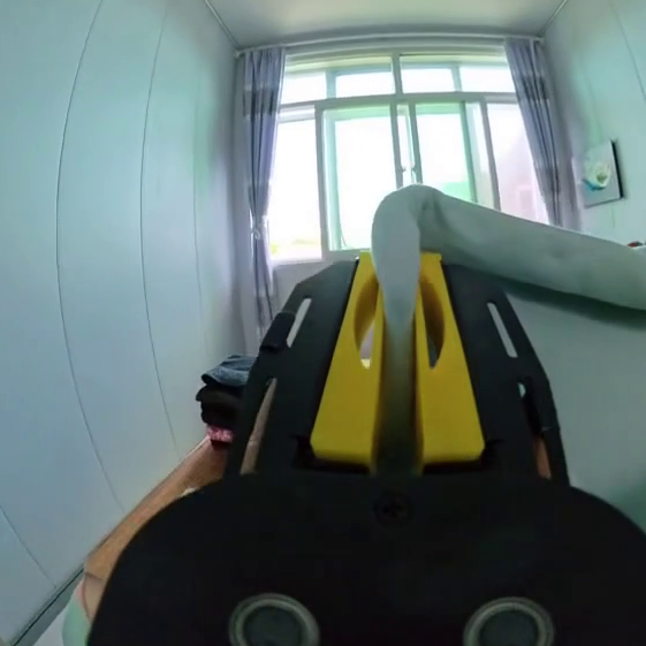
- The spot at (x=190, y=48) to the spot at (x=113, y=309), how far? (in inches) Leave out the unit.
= 90.8
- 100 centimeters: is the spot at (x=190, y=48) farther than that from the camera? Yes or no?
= yes
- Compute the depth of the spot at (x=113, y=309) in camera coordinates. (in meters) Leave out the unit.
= 1.817
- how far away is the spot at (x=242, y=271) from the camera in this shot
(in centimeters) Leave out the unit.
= 348.3
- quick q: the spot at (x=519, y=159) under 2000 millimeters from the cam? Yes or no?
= no
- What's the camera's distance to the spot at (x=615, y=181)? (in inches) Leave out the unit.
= 77.3
